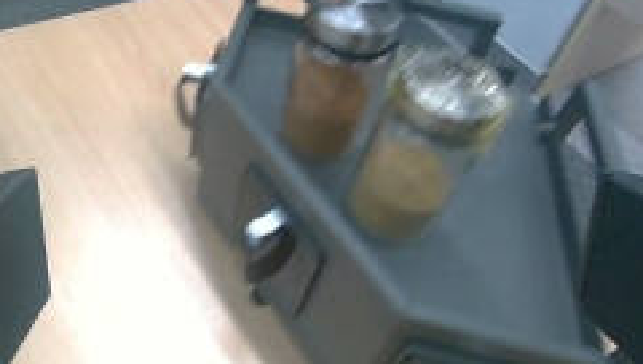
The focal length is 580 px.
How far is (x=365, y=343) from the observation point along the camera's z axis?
0.36 m

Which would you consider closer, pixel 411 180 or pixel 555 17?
pixel 411 180

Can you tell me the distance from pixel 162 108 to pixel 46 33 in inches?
7.62

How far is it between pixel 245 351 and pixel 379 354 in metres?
0.13

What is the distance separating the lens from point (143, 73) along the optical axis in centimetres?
65.0

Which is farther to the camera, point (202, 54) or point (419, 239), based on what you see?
point (202, 54)

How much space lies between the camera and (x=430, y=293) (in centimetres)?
37.5

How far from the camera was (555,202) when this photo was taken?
17.78 inches

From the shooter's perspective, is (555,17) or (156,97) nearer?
(156,97)

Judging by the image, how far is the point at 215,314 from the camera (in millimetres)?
464

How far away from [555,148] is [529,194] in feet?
0.17

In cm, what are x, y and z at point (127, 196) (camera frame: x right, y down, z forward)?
(-18.0, 1.4, 52.6)

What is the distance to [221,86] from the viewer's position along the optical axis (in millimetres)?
413

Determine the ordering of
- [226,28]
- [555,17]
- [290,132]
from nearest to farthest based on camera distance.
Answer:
[290,132] → [226,28] → [555,17]

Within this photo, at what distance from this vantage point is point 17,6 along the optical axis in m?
1.61

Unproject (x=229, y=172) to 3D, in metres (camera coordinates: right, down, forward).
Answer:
(-0.072, -0.007, 0.448)

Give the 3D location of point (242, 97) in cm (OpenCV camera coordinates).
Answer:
(-6.3, -6.6, 45.3)

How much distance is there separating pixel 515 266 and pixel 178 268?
0.857 ft

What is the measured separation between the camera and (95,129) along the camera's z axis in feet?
1.89

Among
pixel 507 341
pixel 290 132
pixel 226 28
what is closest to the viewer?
pixel 507 341

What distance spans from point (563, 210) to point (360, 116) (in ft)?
0.53

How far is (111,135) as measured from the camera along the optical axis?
0.57 meters

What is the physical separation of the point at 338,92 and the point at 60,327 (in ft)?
0.89
